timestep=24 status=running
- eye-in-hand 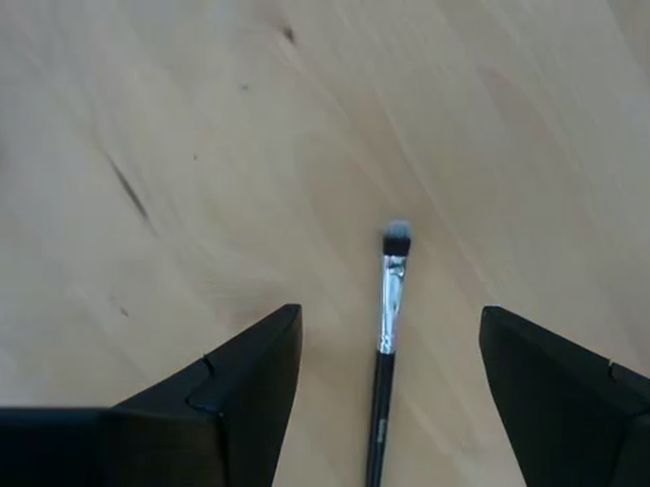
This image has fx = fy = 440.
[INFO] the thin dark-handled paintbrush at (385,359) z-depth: 18.0 centimetres
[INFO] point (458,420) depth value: 18.9 centimetres
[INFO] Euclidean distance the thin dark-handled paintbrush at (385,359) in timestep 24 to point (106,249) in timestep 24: 12.7 centimetres
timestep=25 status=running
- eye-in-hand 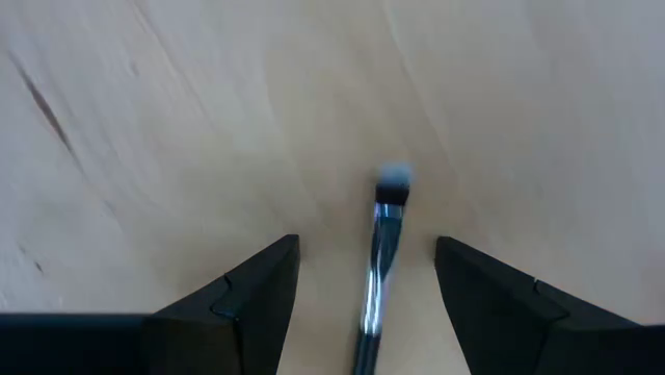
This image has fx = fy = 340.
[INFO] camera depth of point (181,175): 10.5 centimetres
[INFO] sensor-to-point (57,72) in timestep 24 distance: 17.4 centimetres
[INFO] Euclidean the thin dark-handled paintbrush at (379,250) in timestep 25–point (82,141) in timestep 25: 9.9 centimetres
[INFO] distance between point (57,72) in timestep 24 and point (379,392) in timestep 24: 18.2 centimetres
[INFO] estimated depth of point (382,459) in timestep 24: 19.6 centimetres
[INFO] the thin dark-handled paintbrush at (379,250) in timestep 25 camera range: 10.7 centimetres
